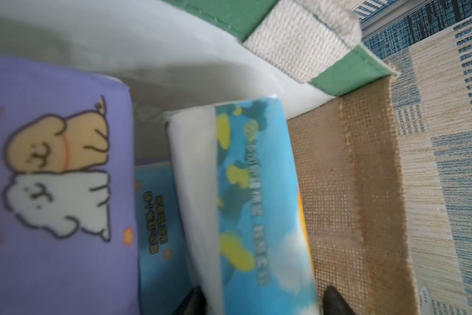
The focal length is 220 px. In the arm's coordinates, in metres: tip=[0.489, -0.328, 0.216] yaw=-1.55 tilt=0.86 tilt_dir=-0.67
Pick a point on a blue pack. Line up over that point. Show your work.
Blue pack: at (262, 219)
Going straight down, the gripper lands at: (266, 278)
Error right in the picture ≈ -0.015 m
Error up in the picture ≈ 0.026 m
Picture right, in the arm's axes = (cos(yaw), sin(yaw)) = (cos(-1.55), sin(-1.55)) = (0.021, -1.000)
Picture up, in the arm's axes = (-sin(yaw), cos(yaw)) = (1.000, 0.021)
Move = error right × picture right + error up × picture up = -0.015 × (0.021, -1.000) + 0.026 × (1.000, 0.021) = (0.026, 0.016) m
Goal = tip + move = (0.489, -0.328) + (0.026, 0.016) = (0.515, -0.312) m
Distance to move = √(0.026² + 0.016²) = 0.031 m
Already lined up (within 0.02 m)? 0.031 ≥ 0.02, so no
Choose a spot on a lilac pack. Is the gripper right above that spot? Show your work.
Lilac pack: at (50, 186)
Going straight down, the gripper lands at: (266, 278)
Error right in the picture ≈ -0.072 m
Error up in the picture ≈ 0.038 m
Picture right, in the arm's axes = (cos(yaw), sin(yaw)) = (cos(-1.55), sin(-1.55)) = (0.021, -1.000)
Picture up, in the arm's axes = (-sin(yaw), cos(yaw)) = (1.000, 0.021)
Move = error right × picture right + error up × picture up = -0.072 × (0.021, -1.000) + 0.038 × (1.000, 0.021) = (0.036, 0.073) m
Goal = tip + move = (0.489, -0.328) + (0.036, 0.073) = (0.525, -0.255) m
Distance to move = √(0.036² + 0.073²) = 0.081 m
Lined up (within 0.02 m)? 0.081 ≥ 0.02, so no
